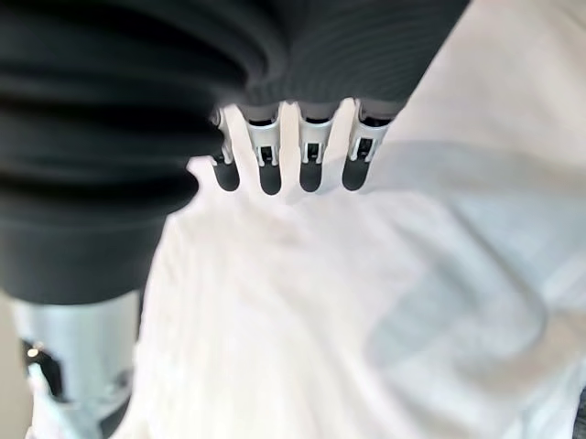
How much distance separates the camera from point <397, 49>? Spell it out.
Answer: Seven centimetres
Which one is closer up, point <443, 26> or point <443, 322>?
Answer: Point <443, 26>
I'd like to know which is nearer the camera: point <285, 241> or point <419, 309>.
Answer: Point <419, 309>
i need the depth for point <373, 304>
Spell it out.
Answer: Twenty centimetres
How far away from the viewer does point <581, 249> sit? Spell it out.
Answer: Eighteen centimetres
